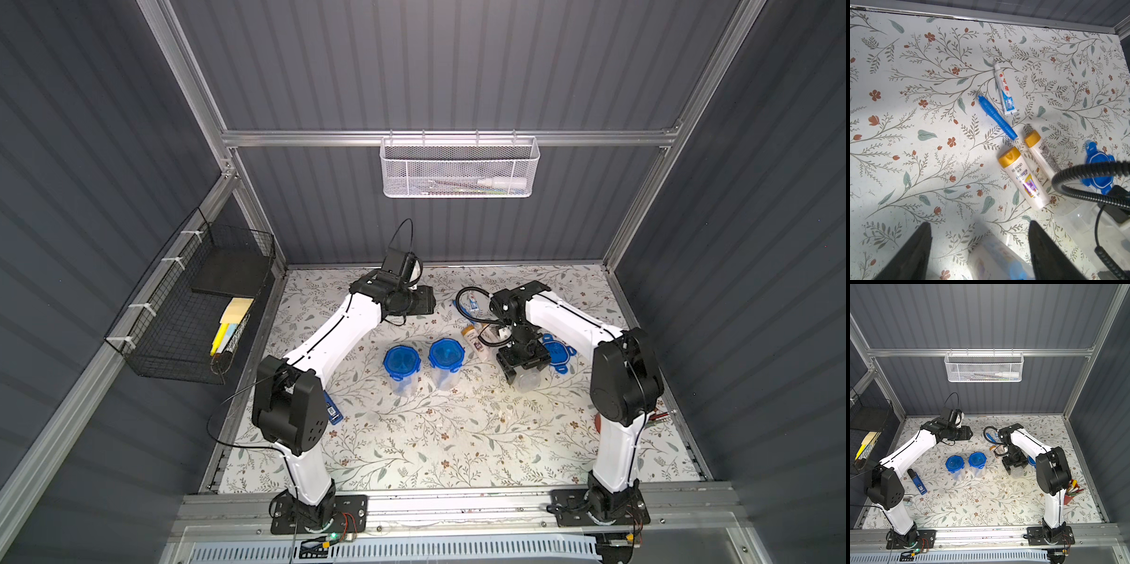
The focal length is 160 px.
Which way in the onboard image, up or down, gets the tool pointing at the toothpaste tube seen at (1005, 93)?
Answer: up
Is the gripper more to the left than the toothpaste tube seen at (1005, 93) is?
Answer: yes
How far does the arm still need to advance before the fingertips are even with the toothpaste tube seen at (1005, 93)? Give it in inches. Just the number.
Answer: 10.3
